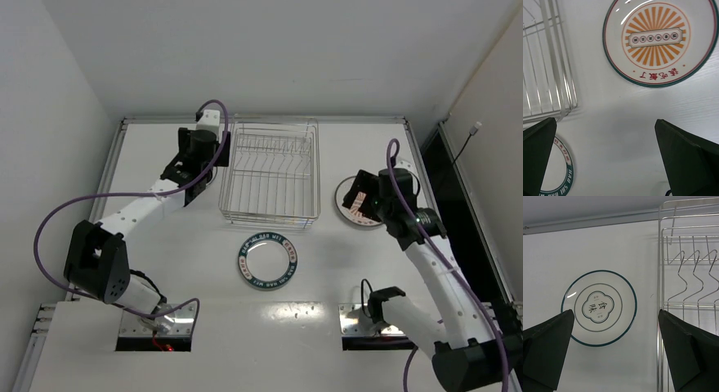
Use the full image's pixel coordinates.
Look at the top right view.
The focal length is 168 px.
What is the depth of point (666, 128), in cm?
12.1
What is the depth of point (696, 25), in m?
0.30
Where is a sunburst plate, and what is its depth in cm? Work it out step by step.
Location: (661, 38)
Edges: (603, 40), (716, 40)
Size in the image = 716 - 603 = 113 px
Real size: about 20.6 cm
Distance = focal length * real size / size in the image = 168 * 20.6 / 113 = 30.6 cm
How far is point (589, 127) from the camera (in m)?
0.36
